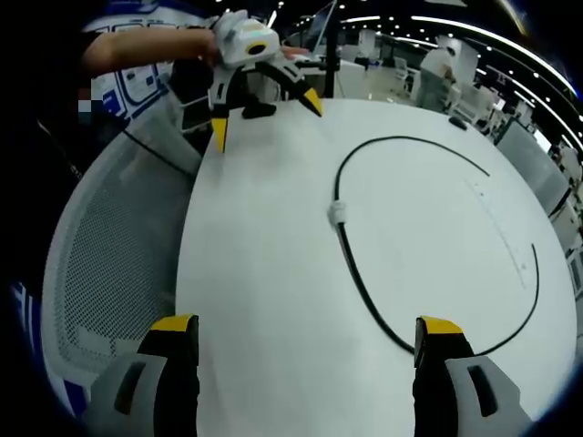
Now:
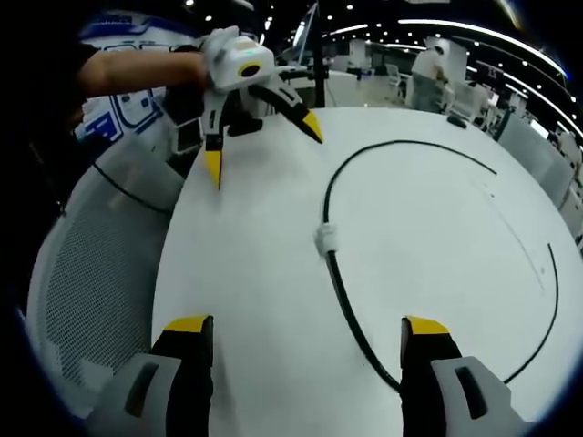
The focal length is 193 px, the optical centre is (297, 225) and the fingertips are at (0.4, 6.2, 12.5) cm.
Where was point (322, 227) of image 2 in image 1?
[334, 203]
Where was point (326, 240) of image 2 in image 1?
[337, 213]
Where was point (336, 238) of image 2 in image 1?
[345, 213]
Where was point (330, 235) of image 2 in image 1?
[340, 210]
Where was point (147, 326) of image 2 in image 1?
[167, 297]
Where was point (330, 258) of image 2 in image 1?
[340, 229]
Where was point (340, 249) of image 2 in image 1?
[348, 221]
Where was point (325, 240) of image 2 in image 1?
[336, 214]
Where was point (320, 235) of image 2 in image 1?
[332, 210]
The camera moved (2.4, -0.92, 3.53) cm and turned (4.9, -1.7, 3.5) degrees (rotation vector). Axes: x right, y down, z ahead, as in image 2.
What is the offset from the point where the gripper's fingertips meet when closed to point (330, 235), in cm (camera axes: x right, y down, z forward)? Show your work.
Match in image 1: (340, 210)
Lens distortion: small
With the camera's turn undone = (340, 210) rotated by (-4.9, 1.7, -3.5) degrees = (345, 224)
Parallax in x = 345 - 330 = 15 px
Pixels from centre = 345 - 297 = 48 px
Depth = (focal length · move right - pixels from centre · move ahead) / parallax = (193 · 2.4 - 48 · 3.53) / 15 = (463.2 - 169.44) / 15 = 293.76 / 15 = 19.6 cm
Right of the camera = (x - centre x) · depth / focal length = (330 - 297) · 19.6 / 193 = 3.4 cm
Down from the camera = (y - centre y) · depth / focal length = (235 - 225) · 19.6 / 193 = 1.0 cm
From the fingertips = (right, down, depth) - fingertips = (3.4, 1.0, 19.6) - (0.4, 6.2, 12.5) = (3.0, -5.2, 7.1) cm
Between the fingers? no
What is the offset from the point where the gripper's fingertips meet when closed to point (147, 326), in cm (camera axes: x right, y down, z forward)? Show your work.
Match in image 1: (167, 297)
Lens distortion: too large to triangulate
Depth ≈ 16.8 cm
Right of the camera ≈ -19.7 cm
Down from the camera ≈ 13.2 cm
From the fingertips = (right, down, depth) - fingertips = (-19.7, 13.2, 16.8) - (0.4, 6.2, 12.5) = (-20.1, 7.0, 4.3) cm
Between the fingers? no
